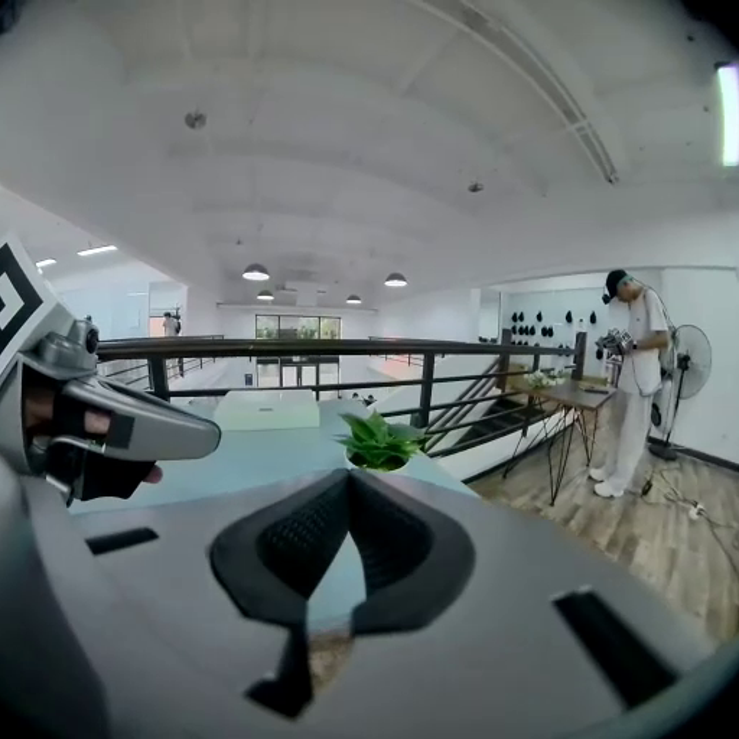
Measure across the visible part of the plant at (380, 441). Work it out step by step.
Actual size ≈ 12.3 cm
Edge pixels: (346, 436), (420, 448)
Apparent size = √((420 - 346)² + (448 - 436)²) = 75 px
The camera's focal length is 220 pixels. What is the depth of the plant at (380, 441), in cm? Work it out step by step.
Depth = focal length × actual size / apparent size = 220 × 12.3 / 75 = 36.1 cm
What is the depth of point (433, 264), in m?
4.869
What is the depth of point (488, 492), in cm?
129.0
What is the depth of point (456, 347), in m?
1.273
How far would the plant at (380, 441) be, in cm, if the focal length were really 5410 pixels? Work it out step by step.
Depth = focal length × actual size / apparent size = 5410 × 12.3 / 75 = 887.2 cm
